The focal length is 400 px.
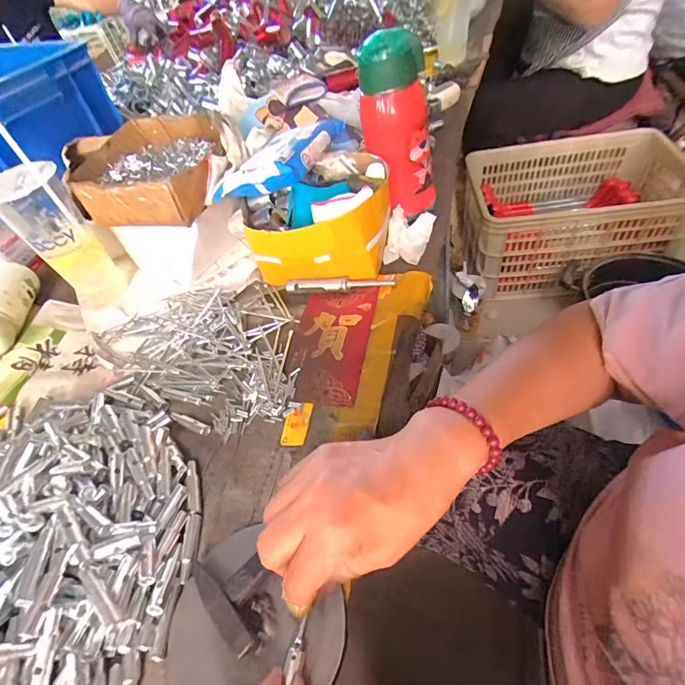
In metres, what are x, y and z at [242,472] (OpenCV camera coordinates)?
(-0.092, 0.120, 0.366)

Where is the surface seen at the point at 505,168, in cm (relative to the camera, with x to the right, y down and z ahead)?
(50.7, -54.0, 122.9)

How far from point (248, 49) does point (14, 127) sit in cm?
48.1

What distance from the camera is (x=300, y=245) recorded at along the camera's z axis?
17.67 inches

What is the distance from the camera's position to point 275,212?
483mm

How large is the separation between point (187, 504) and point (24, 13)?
77.78 inches

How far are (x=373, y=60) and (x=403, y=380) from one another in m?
0.348

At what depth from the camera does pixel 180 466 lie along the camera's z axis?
1.211 ft

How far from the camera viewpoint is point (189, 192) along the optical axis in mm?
473

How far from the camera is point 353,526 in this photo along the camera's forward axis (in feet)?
0.760

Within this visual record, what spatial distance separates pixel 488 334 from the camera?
1099mm

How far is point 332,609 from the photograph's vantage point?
0.277 meters

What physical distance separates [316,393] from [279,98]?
18.89 inches

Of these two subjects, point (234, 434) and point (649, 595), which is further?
point (234, 434)

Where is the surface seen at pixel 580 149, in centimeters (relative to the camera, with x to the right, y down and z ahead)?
(70.6, -57.4, 117.8)

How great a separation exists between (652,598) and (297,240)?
1.356ft

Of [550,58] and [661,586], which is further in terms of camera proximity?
[550,58]

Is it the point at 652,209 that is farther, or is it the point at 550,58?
the point at 550,58

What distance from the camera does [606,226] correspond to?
3.211 ft

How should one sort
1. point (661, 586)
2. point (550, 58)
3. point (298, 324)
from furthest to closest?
point (550, 58) → point (298, 324) → point (661, 586)

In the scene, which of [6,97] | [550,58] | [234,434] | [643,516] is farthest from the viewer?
[550,58]

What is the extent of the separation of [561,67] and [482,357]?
960 mm

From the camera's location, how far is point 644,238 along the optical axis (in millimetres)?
1003
